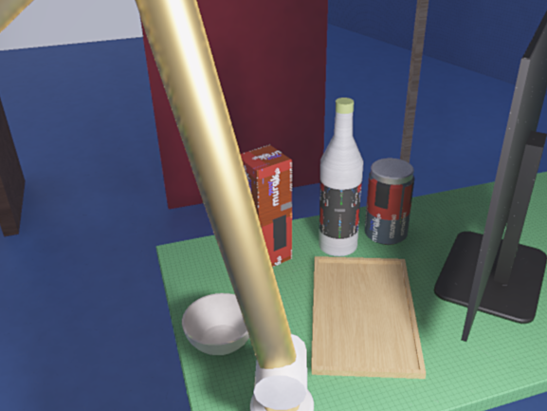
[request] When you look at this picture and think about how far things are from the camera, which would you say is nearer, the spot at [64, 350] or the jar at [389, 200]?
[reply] jar at [389, 200]
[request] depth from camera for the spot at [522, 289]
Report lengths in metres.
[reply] 0.990
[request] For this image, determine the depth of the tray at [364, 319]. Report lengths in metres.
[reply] 0.950
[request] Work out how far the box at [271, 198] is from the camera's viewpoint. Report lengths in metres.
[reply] 0.995
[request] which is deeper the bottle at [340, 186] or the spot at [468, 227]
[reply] spot at [468, 227]
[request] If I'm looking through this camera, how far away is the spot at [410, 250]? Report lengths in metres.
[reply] 1.109
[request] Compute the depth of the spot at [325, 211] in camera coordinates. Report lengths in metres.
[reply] 1.059
